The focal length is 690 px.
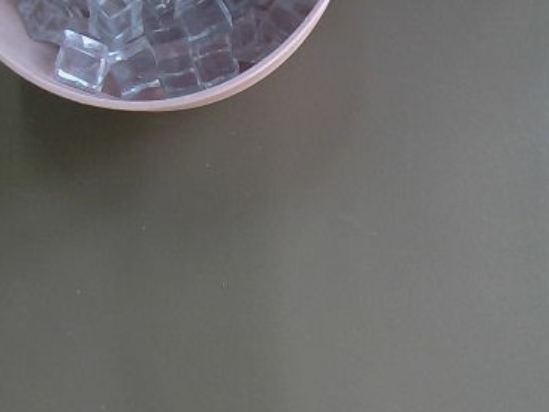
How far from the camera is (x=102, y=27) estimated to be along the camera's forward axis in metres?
0.368

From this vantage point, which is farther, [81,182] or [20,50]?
[81,182]

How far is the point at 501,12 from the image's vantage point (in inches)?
15.95

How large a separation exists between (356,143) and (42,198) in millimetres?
192

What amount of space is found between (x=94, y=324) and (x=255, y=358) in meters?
0.099

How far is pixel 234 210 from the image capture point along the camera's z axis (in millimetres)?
414

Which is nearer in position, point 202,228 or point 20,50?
point 20,50

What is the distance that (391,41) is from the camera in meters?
0.411

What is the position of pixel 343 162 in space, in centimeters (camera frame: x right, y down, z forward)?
(4.1, -2.5, 40.9)

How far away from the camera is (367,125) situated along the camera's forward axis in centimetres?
40.9

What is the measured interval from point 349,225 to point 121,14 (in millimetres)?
167

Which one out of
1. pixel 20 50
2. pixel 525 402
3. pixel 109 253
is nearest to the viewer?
pixel 20 50

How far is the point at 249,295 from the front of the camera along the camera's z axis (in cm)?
40.9

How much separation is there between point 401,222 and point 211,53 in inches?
5.63

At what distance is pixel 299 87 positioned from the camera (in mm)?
415

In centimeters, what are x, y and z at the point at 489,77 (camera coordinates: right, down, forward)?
(12.6, -7.5, 40.3)

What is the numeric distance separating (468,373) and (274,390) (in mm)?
114

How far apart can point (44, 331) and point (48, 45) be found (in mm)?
166

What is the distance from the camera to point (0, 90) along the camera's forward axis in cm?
43.6

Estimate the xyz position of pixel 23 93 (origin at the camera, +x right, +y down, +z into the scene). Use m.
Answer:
(-0.152, -0.067, 0.435)

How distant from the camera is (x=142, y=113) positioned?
42.5cm

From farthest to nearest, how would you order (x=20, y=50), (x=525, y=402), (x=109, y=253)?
(x=109, y=253)
(x=525, y=402)
(x=20, y=50)

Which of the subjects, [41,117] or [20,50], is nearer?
[20,50]
